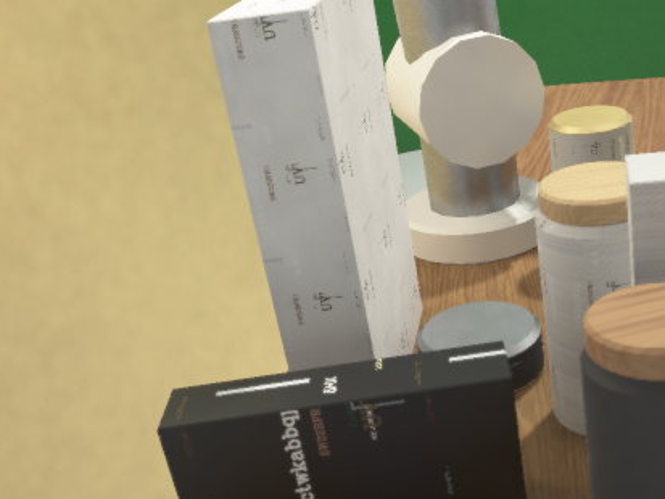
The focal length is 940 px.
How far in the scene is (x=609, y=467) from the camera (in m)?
0.385

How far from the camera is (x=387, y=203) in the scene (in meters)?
0.638

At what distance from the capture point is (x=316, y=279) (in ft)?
1.773

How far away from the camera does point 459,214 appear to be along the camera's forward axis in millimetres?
818

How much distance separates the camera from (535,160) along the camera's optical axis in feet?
3.403

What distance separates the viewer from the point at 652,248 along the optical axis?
42.0 centimetres

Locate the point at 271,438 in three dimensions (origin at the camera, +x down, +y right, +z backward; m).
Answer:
(0.095, -0.030, -0.471)

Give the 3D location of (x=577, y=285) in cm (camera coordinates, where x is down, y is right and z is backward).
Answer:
(1.9, 13.3, -50.0)

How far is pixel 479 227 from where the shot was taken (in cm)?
79.1

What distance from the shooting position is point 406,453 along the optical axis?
1.547 feet

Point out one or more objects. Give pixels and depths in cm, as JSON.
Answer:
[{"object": "box", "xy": [321, 164], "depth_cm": 51.2}]
